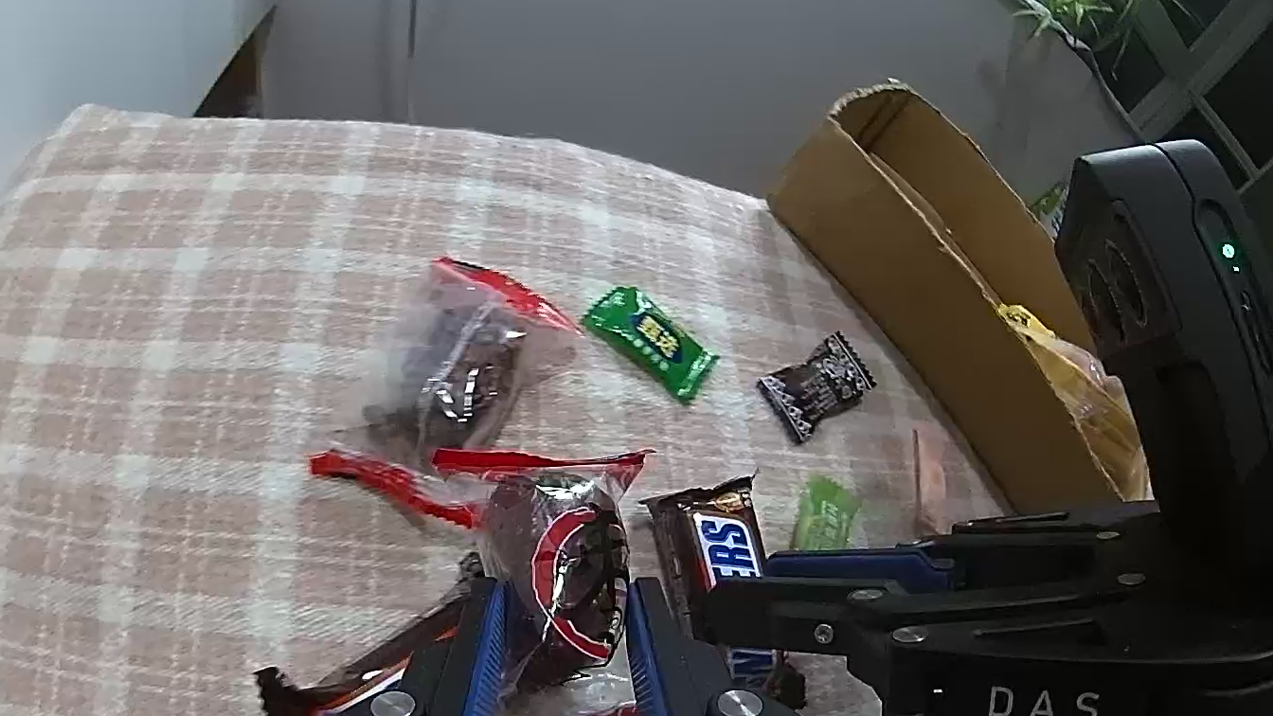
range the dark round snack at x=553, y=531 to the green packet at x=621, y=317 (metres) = 0.10
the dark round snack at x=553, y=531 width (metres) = 0.02
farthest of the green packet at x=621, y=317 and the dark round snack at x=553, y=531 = green packet
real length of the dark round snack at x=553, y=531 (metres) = 0.04
